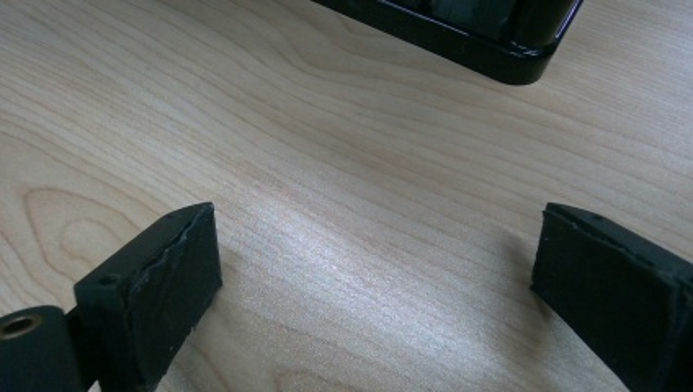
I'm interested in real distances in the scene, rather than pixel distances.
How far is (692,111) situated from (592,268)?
10.3 cm

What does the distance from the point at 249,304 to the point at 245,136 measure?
0.06 meters

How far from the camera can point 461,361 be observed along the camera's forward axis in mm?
88

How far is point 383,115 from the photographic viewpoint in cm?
12.5

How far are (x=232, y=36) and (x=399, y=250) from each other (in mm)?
110

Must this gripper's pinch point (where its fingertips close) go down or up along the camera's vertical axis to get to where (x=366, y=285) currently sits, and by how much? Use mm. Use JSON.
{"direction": "down", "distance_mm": 18}

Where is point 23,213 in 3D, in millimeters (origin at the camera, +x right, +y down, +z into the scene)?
(-99, 5, 108)

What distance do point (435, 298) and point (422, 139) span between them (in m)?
0.05

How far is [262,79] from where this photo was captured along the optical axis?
133mm

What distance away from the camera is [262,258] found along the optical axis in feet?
0.33

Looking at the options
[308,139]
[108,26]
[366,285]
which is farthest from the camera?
[108,26]

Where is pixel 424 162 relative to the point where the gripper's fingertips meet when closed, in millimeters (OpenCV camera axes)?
(17, -17, 3)

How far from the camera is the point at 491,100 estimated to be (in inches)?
5.04

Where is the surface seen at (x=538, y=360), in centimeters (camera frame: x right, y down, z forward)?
(4.8, 4.1, 8.8)

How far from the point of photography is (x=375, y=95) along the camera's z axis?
5.08 inches

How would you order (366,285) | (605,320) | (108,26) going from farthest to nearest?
1. (108,26)
2. (366,285)
3. (605,320)

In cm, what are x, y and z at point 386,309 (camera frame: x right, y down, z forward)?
(1.1, 3.0, 9.4)

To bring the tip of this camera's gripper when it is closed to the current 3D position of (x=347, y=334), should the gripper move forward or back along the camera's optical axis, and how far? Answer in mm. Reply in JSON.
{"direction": "back", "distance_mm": 21}

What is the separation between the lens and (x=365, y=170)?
114 millimetres

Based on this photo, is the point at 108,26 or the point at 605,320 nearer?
the point at 605,320

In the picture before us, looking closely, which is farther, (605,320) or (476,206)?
(476,206)

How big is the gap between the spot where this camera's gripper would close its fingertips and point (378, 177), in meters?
0.01

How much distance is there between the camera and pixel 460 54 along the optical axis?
0.13 metres

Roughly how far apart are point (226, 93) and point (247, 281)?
0.07m

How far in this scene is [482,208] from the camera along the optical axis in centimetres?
10.8

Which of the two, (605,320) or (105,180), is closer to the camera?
(605,320)

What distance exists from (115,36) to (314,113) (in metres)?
0.09
